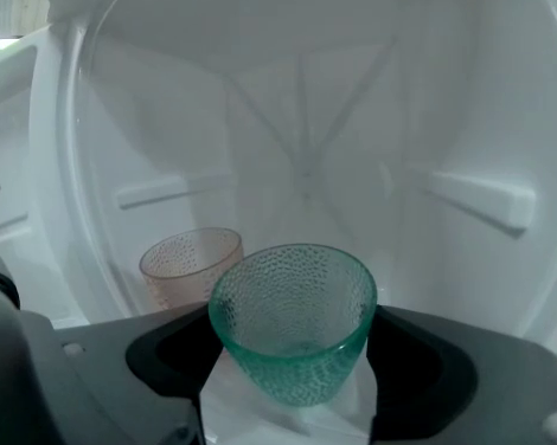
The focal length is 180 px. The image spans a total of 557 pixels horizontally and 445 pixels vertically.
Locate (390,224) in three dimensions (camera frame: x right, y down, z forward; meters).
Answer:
(0.114, 0.002, 0.162)

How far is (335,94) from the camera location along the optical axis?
14.5 cm

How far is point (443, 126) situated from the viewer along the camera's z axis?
0.342 feet

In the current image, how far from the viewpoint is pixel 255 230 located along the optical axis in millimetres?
241

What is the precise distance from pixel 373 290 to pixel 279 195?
0.156m

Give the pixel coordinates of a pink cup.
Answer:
(186, 266)

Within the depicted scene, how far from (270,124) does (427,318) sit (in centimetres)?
21.2

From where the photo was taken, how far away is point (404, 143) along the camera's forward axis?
0.130m

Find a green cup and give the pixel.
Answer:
(294,313)

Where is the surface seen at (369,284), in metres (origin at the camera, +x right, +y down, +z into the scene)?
(0.045, 0.031, 0.079)

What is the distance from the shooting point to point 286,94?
165 millimetres

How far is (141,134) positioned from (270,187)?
0.481ft

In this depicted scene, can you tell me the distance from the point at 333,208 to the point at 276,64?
17.4 cm

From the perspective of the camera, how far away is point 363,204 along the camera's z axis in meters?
0.170

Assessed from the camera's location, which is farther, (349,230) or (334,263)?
(349,230)

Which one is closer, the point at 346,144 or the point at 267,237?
the point at 346,144

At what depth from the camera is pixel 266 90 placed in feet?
0.565

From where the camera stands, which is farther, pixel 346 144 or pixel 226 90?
pixel 226 90

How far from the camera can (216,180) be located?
217mm
